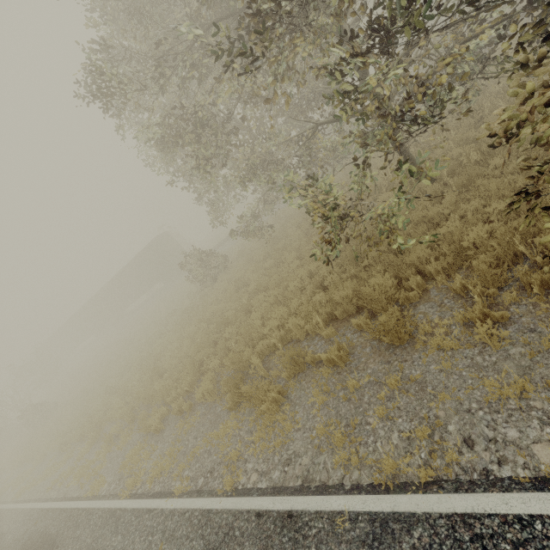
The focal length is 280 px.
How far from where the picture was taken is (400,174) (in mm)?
5062

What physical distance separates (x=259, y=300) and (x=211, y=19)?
8881mm

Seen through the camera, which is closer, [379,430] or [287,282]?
[379,430]

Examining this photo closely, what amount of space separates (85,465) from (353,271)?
11.4 meters

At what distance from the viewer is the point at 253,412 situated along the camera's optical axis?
6152mm

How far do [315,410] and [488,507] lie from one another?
9.03 ft

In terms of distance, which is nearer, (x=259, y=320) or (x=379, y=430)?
(x=379, y=430)

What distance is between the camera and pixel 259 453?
16.9 feet

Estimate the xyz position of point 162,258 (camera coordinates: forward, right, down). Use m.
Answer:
(29.69, -12.11, -1.81)

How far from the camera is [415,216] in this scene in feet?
24.4

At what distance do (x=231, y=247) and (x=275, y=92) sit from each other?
66.3 feet

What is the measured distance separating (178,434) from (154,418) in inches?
95.6

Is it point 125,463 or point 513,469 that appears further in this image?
point 125,463

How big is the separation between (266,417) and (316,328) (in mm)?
2367

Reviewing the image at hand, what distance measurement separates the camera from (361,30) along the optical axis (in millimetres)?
3742

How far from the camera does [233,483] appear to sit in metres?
4.91

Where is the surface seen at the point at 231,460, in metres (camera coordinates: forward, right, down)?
(5.50, -0.87, 3.70)

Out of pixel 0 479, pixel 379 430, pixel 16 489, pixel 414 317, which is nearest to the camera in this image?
pixel 379 430

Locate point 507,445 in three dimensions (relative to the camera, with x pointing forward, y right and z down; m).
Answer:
(2.96, 2.50, 1.83)

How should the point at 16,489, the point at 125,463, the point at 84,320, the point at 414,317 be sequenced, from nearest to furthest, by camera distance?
the point at 414,317
the point at 125,463
the point at 16,489
the point at 84,320

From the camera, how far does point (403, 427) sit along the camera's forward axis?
3.82 m

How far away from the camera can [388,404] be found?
421 cm
